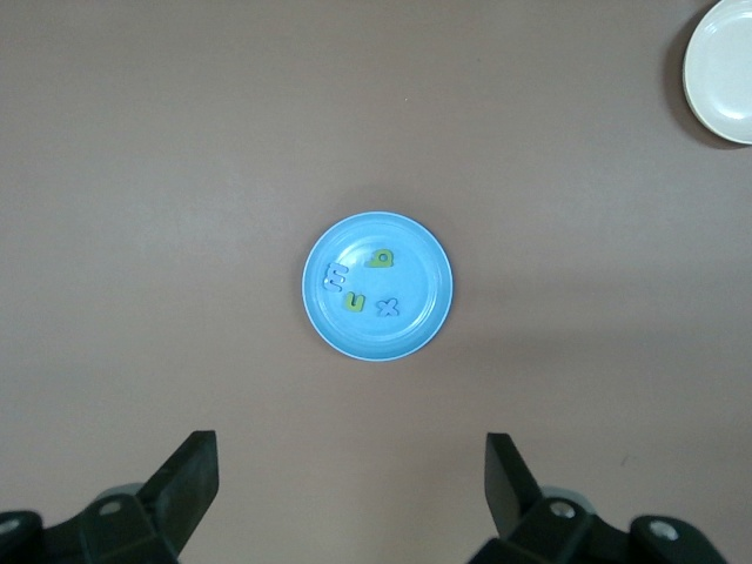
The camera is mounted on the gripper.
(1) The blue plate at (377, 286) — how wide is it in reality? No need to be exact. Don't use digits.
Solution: One hundred ninety-nine millimetres.
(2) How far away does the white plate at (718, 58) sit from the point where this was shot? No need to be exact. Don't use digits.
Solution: Six hundred six millimetres.
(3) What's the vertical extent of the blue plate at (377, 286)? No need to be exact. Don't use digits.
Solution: Twenty-two millimetres.
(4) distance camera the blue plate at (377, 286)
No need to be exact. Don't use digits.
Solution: Six hundred twenty-four millimetres.
